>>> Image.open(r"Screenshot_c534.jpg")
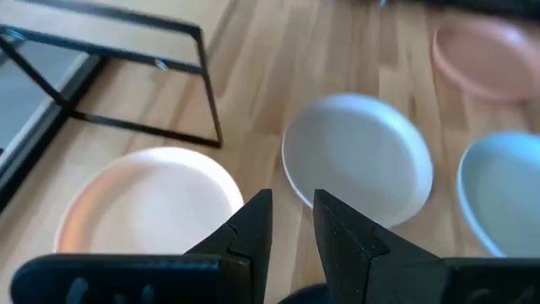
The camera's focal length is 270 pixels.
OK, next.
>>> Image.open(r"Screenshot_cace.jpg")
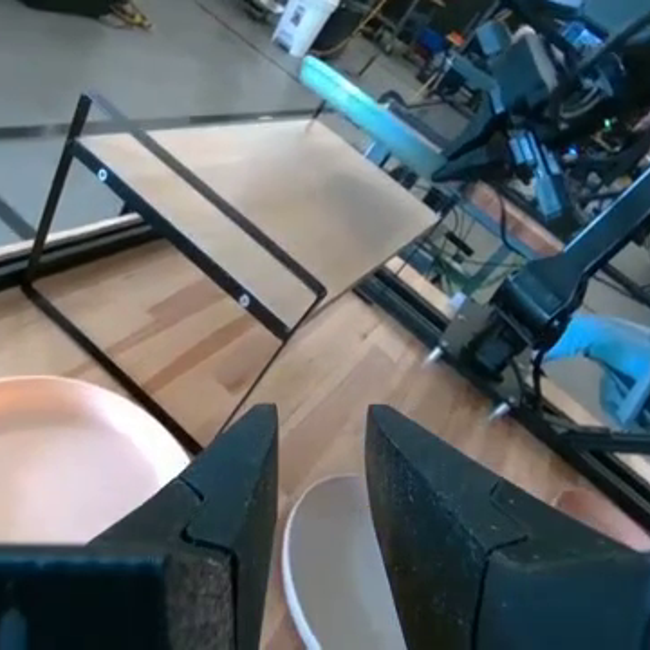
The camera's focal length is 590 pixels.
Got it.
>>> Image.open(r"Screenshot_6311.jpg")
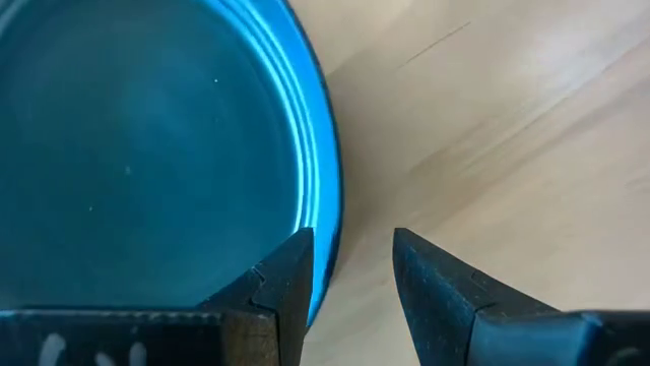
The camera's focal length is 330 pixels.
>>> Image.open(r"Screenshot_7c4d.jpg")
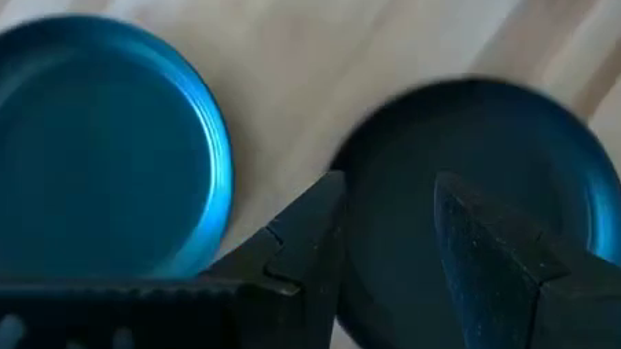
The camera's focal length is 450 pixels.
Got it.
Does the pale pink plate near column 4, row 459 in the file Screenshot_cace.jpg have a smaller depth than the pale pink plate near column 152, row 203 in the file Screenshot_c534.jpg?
no

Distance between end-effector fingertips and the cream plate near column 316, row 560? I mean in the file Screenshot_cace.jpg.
0.356 m

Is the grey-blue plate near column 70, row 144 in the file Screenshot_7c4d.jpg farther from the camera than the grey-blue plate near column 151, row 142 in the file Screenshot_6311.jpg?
yes

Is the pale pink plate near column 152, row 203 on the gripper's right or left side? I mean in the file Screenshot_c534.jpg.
left

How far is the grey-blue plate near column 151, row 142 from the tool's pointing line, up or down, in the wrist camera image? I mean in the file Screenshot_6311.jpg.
up by 0.025 m

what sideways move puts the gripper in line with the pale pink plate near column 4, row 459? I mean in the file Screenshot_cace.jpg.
left by 0.182 m

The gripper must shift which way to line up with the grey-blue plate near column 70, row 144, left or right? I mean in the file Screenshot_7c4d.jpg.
left

